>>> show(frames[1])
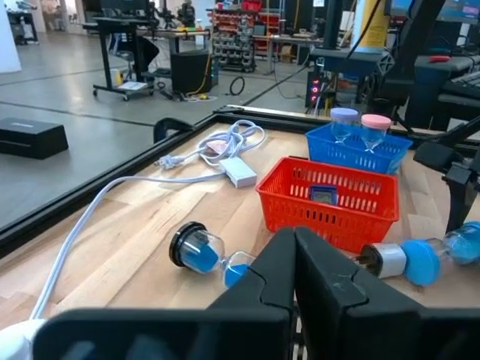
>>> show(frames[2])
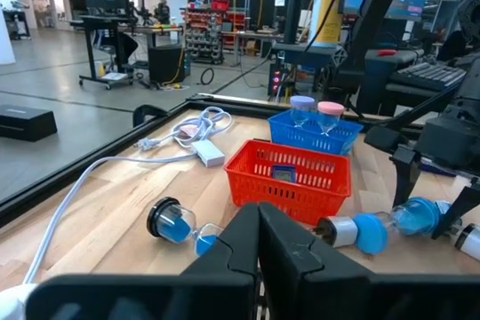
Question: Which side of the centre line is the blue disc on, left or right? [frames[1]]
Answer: right

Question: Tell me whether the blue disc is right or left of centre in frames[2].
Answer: right

